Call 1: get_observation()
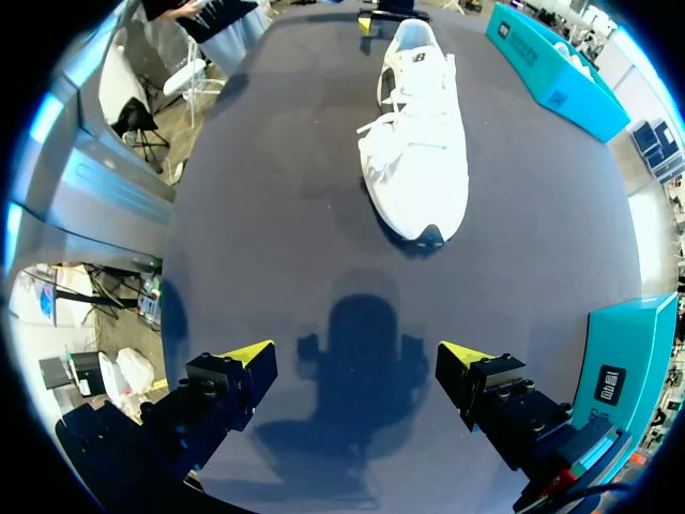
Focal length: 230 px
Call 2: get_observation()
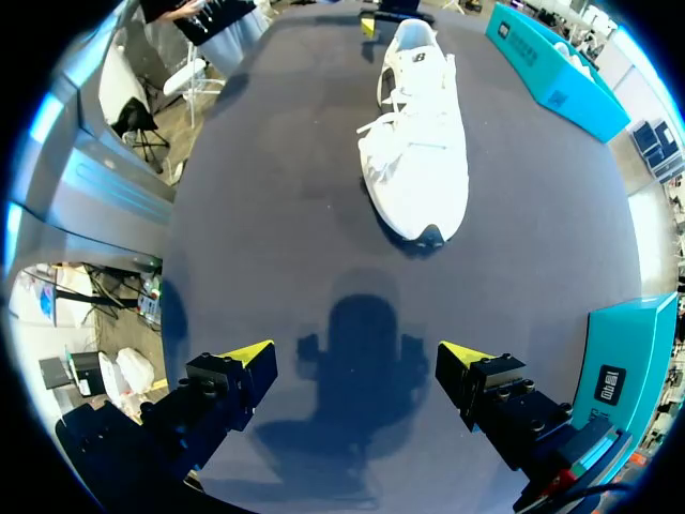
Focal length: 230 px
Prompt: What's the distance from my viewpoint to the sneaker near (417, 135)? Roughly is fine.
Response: about 16 cm

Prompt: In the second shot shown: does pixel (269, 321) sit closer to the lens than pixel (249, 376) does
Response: no

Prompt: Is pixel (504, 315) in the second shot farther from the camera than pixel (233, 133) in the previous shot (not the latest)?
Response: no

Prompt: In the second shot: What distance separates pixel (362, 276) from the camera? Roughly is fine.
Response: about 23 cm

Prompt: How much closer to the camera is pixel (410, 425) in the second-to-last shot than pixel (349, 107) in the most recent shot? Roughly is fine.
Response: 6 cm

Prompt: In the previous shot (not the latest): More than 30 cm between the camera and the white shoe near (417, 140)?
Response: no

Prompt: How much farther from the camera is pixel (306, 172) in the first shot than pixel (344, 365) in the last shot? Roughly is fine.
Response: 3 cm

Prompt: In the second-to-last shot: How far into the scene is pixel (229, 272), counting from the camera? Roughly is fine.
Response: about 23 cm

